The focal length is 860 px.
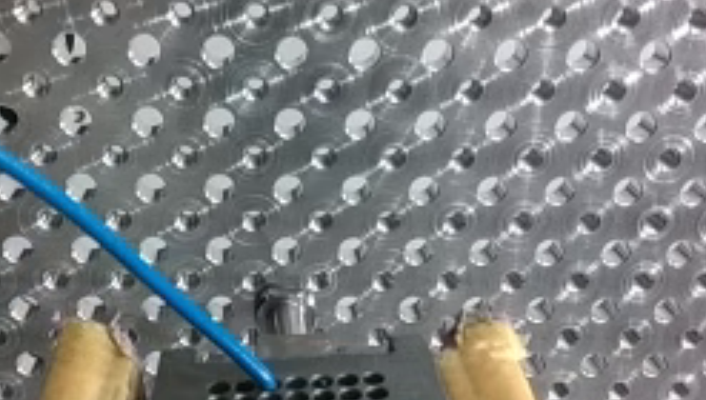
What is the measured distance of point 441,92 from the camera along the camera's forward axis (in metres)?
0.290

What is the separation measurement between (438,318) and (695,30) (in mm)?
130

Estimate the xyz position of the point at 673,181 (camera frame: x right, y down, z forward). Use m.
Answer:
(0.112, -0.006, 0.314)

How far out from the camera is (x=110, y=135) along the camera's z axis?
279mm

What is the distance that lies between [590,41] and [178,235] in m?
0.152

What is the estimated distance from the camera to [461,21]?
28.2cm

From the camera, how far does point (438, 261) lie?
0.313m

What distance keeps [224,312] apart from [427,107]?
0.339 ft

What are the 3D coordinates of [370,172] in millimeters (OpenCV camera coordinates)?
(6, -9, 297)

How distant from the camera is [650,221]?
31.9cm

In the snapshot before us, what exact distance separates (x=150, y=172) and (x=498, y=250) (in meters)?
0.127

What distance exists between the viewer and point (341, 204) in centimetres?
30.0

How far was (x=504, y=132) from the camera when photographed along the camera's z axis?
0.981 feet

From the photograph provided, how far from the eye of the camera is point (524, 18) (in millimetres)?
285

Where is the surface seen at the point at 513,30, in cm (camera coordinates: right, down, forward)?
(5.1, -5.5, 28.6)

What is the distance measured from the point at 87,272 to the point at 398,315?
0.375 feet

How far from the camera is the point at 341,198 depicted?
29.9 centimetres

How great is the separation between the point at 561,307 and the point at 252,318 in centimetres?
11.5
